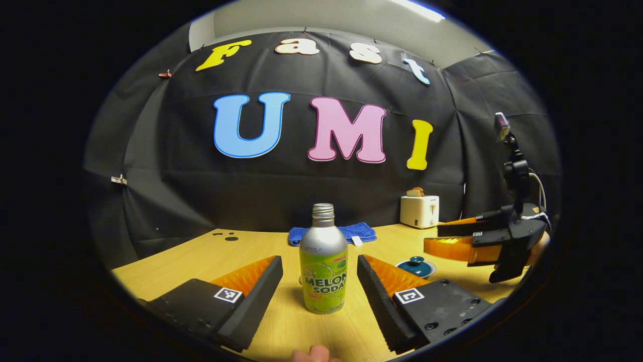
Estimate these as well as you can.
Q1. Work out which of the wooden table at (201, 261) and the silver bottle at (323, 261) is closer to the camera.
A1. The silver bottle

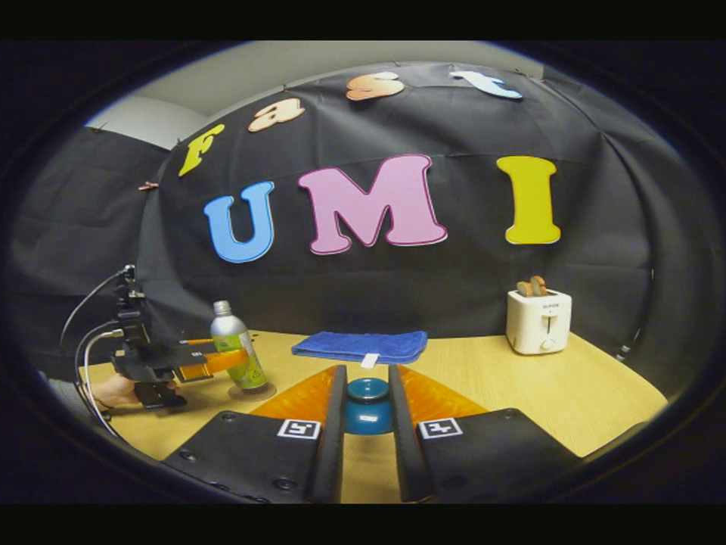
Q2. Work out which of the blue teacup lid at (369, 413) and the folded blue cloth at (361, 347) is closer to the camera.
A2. The blue teacup lid

